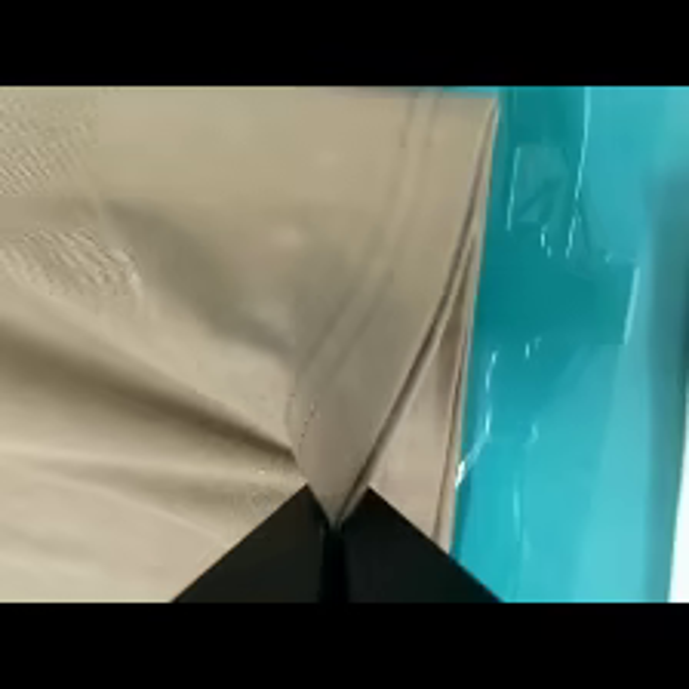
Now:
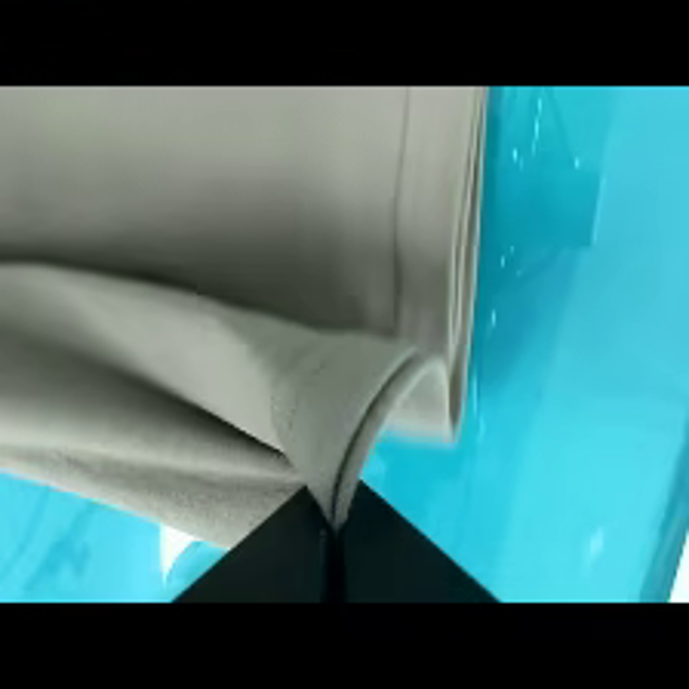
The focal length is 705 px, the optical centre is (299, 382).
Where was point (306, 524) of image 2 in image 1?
on the gripper
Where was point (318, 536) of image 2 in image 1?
on the gripper
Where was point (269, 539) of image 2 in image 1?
on the gripper
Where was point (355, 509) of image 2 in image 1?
on the gripper
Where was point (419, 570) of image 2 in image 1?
on the gripper
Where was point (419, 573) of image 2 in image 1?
on the gripper
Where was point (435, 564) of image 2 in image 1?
on the gripper
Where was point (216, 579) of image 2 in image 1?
on the gripper
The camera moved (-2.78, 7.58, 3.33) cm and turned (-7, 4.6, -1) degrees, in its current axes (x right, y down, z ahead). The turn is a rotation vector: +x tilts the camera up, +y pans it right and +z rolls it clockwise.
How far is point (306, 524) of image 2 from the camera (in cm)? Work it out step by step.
In image 1: it moves with the camera, so can't triangulate
Estimated depth ≈ 13.3 cm
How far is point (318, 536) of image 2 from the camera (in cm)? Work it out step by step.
In image 1: it moves with the camera, so can't triangulate
Estimated depth ≈ 12.8 cm
